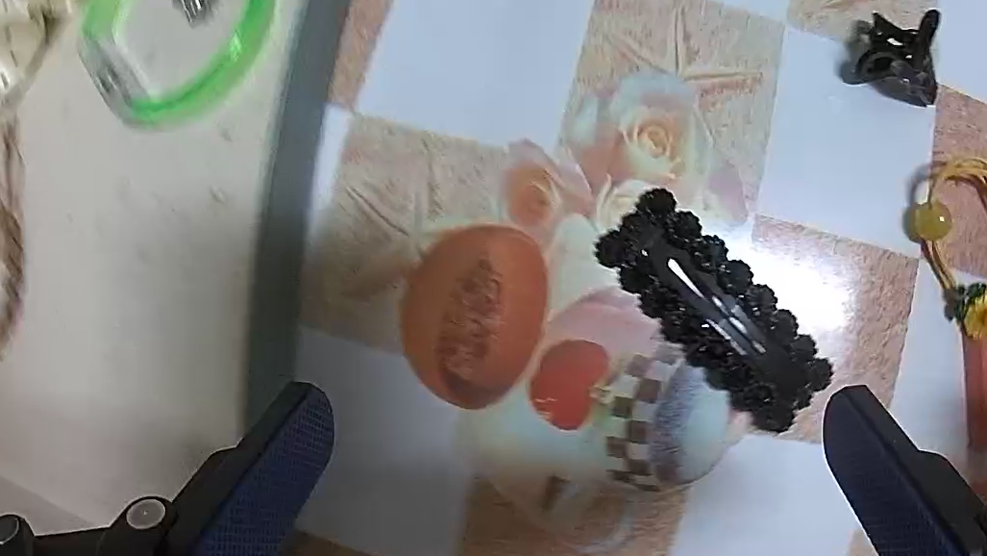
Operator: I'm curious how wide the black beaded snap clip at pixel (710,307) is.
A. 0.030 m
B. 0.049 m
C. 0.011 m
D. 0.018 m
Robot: A
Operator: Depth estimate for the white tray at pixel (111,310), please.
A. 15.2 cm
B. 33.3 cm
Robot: A
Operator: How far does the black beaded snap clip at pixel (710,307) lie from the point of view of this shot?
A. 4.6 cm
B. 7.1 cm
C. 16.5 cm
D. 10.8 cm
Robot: C
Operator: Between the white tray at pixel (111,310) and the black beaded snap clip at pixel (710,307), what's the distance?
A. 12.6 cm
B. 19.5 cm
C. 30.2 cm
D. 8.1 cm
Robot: B
